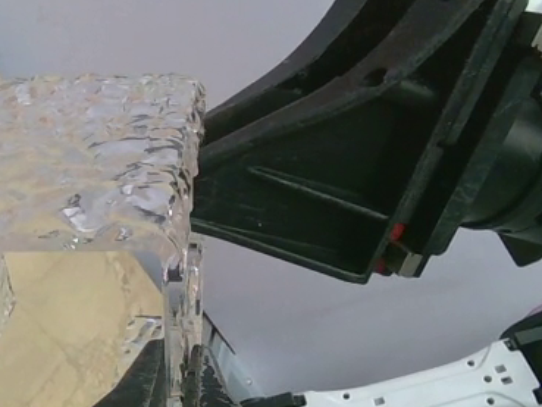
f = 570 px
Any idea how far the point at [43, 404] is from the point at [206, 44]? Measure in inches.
16.5 inches
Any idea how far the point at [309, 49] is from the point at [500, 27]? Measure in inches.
2.5 inches
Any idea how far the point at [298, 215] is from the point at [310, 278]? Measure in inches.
22.2 inches
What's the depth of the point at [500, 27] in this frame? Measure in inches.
7.0 inches
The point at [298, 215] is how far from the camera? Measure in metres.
0.193 metres
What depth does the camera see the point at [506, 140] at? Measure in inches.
8.3 inches
